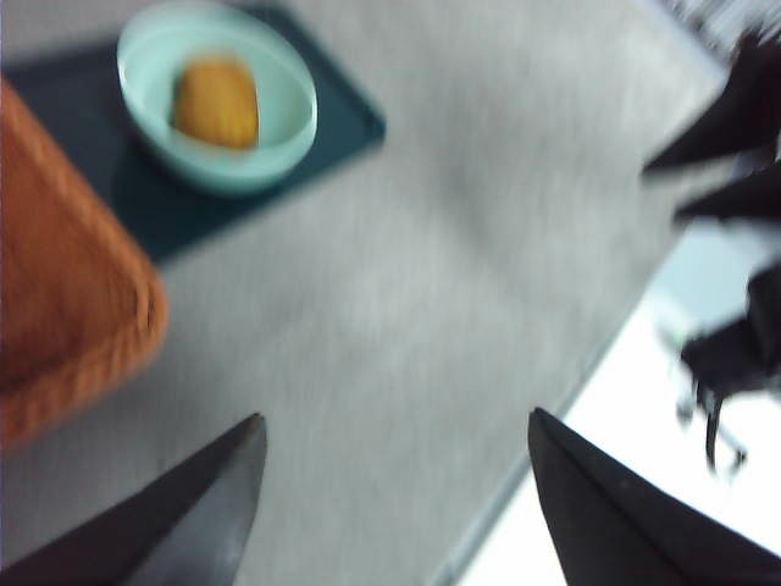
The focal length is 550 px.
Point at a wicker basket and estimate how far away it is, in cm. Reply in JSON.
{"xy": [62, 269], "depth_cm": 29.2}
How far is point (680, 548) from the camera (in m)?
0.072
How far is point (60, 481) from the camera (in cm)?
27.3
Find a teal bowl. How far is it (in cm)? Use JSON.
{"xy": [289, 131], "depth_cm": 39.4}
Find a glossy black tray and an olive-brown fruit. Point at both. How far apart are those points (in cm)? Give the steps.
Glossy black tray: pixel (348, 121), depth ≈ 46.4 cm
Olive-brown fruit: pixel (217, 104), depth ≈ 35.6 cm
Difference across the image ≈ 7.7 cm
Depth difference = 46.4 - 35.6 = 10.8 cm
Distance = √(difference across the image² + depth difference²) = √(7.7² + 10.8²) = 13.3 cm
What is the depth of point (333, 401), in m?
0.352
